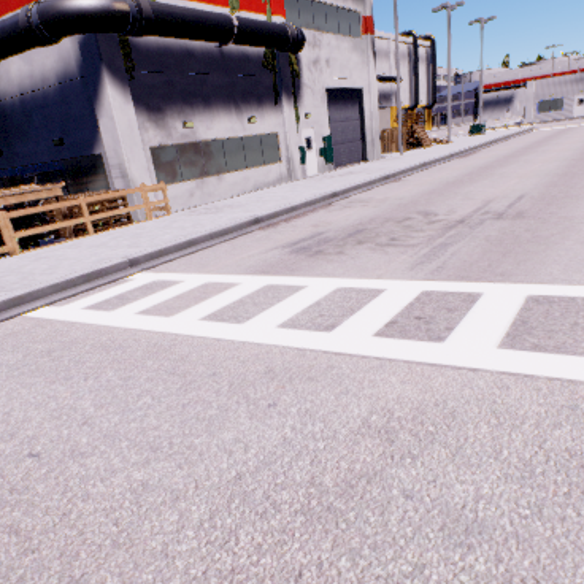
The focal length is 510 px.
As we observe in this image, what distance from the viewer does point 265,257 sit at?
11.2 m

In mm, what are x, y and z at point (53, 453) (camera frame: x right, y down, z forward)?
(-2118, 1436, 4344)

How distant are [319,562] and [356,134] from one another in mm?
35345

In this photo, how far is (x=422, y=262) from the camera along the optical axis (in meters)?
9.07

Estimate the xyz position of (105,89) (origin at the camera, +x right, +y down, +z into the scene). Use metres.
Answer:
(-6.42, -6.79, 18.74)

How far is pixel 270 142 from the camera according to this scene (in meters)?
27.3

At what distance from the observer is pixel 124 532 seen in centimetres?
321

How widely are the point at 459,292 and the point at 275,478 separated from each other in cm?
458

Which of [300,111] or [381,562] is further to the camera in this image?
[300,111]

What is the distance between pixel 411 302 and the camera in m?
7.07

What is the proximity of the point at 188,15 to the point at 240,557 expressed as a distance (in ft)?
69.8

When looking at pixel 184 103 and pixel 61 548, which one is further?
pixel 184 103

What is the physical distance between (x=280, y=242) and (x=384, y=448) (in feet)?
30.8

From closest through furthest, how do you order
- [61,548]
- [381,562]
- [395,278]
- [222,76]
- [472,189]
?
[381,562], [61,548], [395,278], [472,189], [222,76]

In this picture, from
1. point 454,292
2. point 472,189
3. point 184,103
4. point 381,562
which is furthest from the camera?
point 184,103

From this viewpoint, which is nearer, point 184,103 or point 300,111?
point 184,103

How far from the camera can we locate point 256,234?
14426 millimetres

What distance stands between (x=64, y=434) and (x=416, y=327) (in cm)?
405

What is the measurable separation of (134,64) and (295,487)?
64.4ft

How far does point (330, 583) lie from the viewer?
8.53 feet

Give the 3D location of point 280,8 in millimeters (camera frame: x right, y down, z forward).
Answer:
(-572, -13511, 27077)

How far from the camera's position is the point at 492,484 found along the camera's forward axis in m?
3.22

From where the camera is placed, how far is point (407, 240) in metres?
11.0
